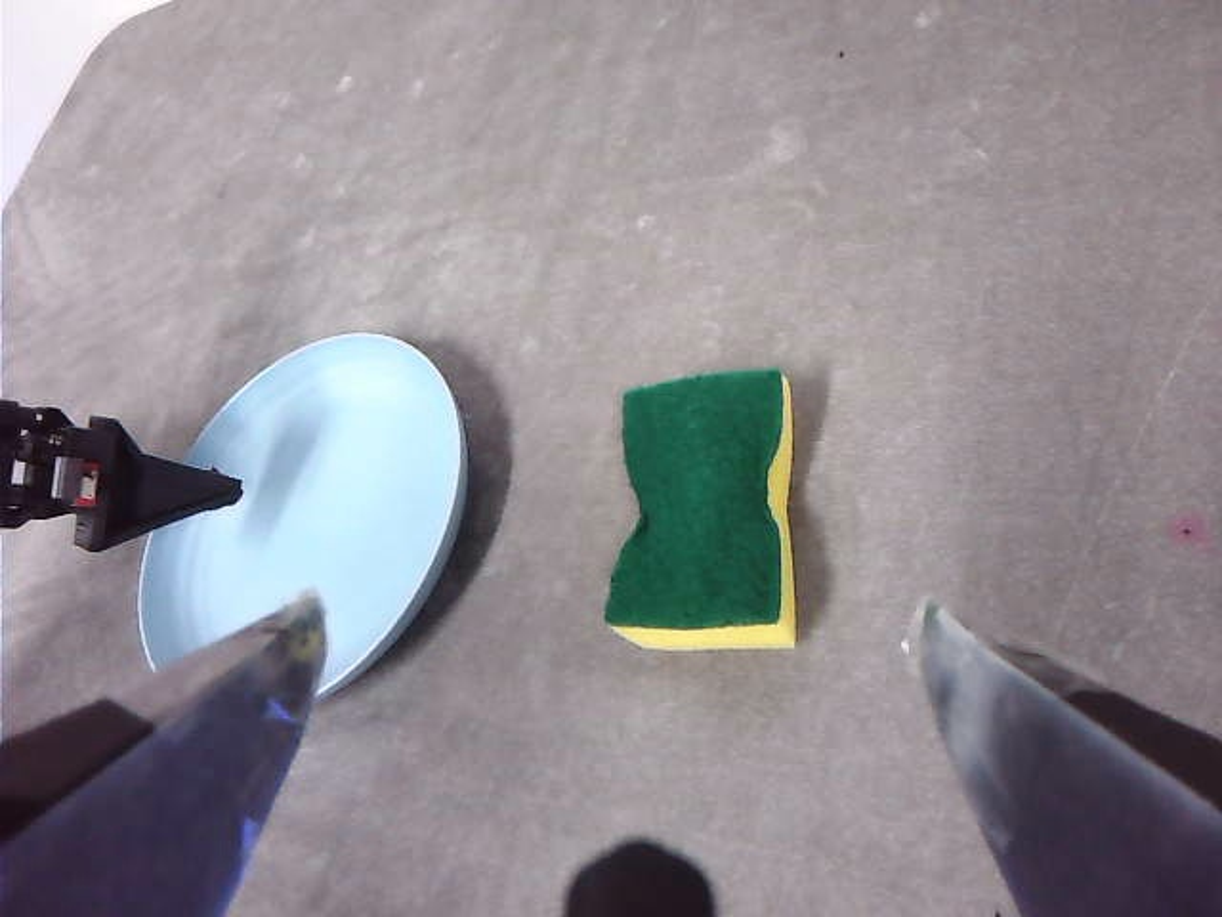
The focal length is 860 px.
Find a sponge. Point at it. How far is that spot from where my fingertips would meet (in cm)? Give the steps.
Where the fingertips would meet: at (625, 622), depth ≈ 13.4 cm
Sponge: at (705, 511), depth ≈ 30.9 cm
Forward = object depth − fingertip depth = 30.9 − 13.4 = 17.5 cm
Right of the fingertips ≈ 2.9 cm
Down from the fingertips ≈ -0.6 cm
Distance = √(forward² + right² + down²) = √(17.5² + 2.9² + (-0.6)²) = 17.7 cm
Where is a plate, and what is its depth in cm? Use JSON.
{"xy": [314, 514], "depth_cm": 43.8}
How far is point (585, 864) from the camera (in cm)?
31.1
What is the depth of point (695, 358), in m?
0.380
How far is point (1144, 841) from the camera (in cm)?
8.5
